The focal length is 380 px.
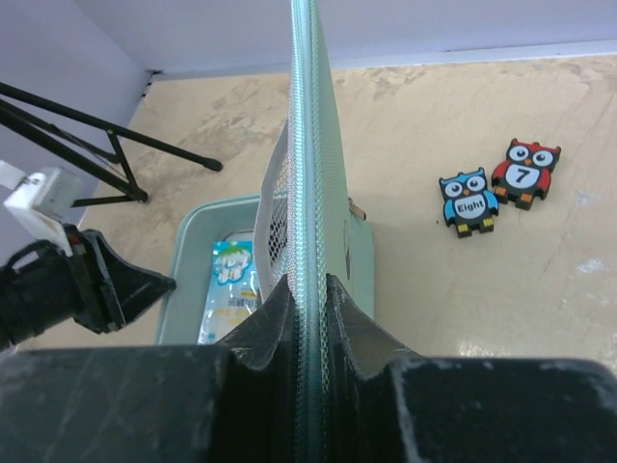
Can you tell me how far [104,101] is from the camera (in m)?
0.763

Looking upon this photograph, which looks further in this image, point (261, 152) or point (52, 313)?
point (261, 152)

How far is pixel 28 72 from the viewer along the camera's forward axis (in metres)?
0.646

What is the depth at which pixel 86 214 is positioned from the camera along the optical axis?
701 millimetres

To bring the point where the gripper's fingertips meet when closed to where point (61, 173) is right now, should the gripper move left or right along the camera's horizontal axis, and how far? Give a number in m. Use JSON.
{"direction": "left", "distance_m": 0.215}

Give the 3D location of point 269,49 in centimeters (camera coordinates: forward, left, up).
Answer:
(63.0, 7.8, 31.4)

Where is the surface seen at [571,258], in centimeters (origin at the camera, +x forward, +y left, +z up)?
(35.3, -24.0, -1.9)

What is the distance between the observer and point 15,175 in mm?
323

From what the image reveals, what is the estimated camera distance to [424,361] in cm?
3.3

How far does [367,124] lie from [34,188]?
37.8 centimetres

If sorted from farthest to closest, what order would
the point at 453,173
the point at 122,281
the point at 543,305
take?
the point at 453,173 → the point at 122,281 → the point at 543,305

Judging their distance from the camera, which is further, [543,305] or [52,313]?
[543,305]

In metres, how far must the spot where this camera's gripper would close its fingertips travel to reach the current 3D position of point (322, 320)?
0.042

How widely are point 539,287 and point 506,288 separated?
2.8cm

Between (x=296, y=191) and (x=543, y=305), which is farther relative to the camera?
(x=543, y=305)

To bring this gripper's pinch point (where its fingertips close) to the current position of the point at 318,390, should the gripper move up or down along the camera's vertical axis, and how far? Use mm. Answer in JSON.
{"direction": "down", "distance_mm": 22}

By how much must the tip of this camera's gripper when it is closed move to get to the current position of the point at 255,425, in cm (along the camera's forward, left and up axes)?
(-10.3, 0.6, -0.5)

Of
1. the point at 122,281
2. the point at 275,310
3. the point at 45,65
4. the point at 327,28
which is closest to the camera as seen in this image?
the point at 275,310

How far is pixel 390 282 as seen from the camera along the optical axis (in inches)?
16.38

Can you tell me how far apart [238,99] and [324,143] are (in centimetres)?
54.8

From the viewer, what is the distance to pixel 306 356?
101 mm

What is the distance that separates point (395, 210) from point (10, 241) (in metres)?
0.666

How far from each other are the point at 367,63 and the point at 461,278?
13.63 inches

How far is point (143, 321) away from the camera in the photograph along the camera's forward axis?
54.3 centimetres

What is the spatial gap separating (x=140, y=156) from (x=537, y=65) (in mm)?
642

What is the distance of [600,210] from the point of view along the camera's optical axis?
1.173ft

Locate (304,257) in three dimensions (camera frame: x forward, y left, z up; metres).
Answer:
(0.116, 0.004, -0.006)
